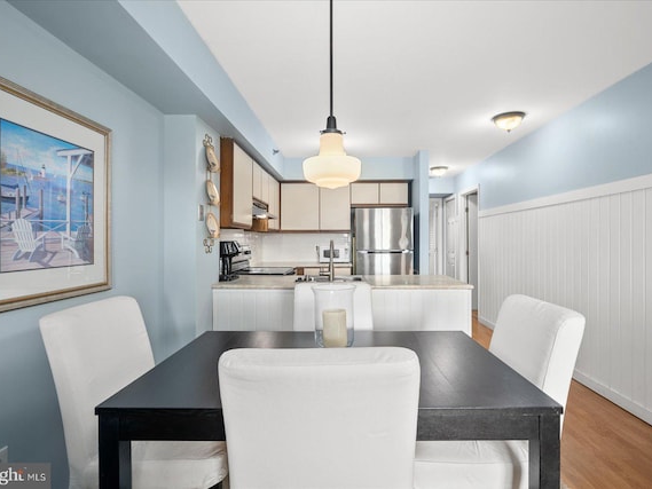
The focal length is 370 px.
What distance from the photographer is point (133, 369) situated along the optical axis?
4.81ft

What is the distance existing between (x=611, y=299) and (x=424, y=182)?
251cm

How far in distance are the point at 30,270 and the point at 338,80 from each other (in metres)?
2.18

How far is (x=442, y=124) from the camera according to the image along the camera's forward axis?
369 cm

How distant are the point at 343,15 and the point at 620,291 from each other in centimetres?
265

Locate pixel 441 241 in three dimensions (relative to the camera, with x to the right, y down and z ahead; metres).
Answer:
(2.31, -0.07, 7.29)

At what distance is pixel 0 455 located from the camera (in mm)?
1392

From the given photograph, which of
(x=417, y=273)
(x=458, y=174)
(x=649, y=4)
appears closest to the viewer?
(x=649, y=4)

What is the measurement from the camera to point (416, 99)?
10.0 feet

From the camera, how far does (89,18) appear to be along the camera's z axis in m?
1.48

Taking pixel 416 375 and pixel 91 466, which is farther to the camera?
pixel 91 466

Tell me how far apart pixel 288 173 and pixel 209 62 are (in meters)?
2.92

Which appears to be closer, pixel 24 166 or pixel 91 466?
pixel 91 466

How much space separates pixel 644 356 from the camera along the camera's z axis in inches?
94.3

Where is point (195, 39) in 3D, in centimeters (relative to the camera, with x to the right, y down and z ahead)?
(-72, -113, 207)

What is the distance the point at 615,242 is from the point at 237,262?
133 inches

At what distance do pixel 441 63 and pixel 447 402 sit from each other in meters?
2.22

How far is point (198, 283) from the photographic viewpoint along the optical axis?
2.67 m

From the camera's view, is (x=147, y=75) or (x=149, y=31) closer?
(x=149, y=31)

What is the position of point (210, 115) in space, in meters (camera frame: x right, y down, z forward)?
(-0.80, -0.90, 2.60)

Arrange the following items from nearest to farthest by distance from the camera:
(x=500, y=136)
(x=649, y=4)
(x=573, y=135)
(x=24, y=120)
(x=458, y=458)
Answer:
(x=458, y=458) < (x=24, y=120) < (x=649, y=4) < (x=573, y=135) < (x=500, y=136)

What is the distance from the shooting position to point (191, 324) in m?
2.63

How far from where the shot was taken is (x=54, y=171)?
1.63 metres
